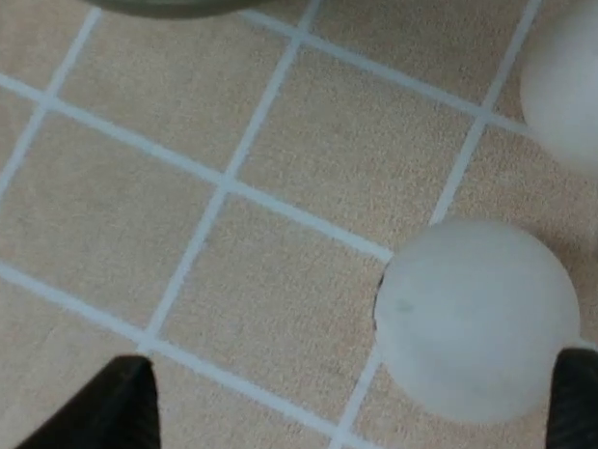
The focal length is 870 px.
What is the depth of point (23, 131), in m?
0.203
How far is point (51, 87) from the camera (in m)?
0.205
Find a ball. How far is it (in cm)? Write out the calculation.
Position in the image: (475, 300)
Edge pixels: (424, 410), (521, 229)
Size in the image = √((521 - 424)² + (410 - 229)²) = 205 px
Actual size ≈ 3.8 cm
Distance from the camera = focal length × actual size / size in the image = 870 × 3.8 / 205 = 16.1 cm
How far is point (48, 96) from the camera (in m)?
0.204
